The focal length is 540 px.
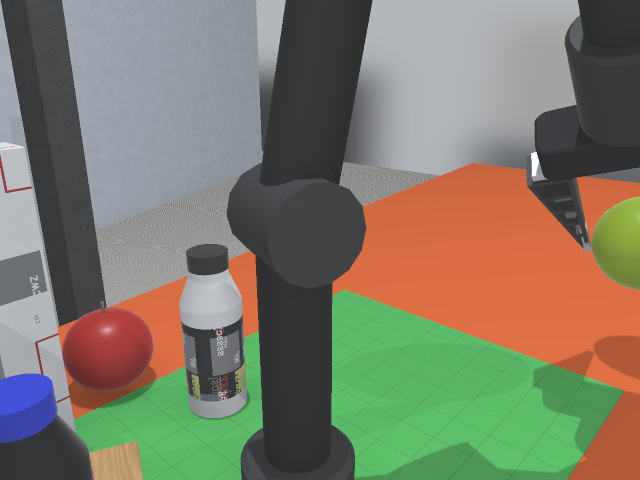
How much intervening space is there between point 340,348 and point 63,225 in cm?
161.7

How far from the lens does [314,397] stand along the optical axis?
29.8 centimetres

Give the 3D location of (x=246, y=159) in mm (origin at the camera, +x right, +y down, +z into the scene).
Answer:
(-696, -763, 5128)

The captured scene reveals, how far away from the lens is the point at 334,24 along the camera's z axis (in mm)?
241

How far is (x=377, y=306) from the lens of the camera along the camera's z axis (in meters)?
0.594

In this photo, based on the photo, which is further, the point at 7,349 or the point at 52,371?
the point at 52,371

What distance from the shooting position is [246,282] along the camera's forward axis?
0.659 metres

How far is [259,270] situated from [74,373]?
0.229 metres

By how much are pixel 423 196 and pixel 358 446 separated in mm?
725

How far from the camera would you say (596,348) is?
511mm

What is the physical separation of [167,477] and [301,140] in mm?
245

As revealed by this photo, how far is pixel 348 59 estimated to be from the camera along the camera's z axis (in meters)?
0.249

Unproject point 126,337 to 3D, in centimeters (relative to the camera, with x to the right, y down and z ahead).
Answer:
(-15.2, 7.7, 42.5)

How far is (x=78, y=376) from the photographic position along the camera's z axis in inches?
16.50

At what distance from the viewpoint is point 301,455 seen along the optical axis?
307 mm

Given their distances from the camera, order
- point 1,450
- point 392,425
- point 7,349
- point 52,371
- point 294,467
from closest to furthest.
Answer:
point 1,450, point 294,467, point 7,349, point 52,371, point 392,425

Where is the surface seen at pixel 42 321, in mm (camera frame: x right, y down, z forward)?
(-179, 53, 350)

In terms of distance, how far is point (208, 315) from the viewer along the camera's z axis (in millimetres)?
385

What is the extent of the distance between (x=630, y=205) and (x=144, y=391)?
1.396 feet

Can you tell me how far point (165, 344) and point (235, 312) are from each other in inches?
6.20

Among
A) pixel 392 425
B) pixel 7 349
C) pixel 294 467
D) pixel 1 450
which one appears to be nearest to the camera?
pixel 1 450

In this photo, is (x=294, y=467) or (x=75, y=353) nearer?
(x=294, y=467)

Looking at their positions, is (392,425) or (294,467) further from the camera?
(392,425)
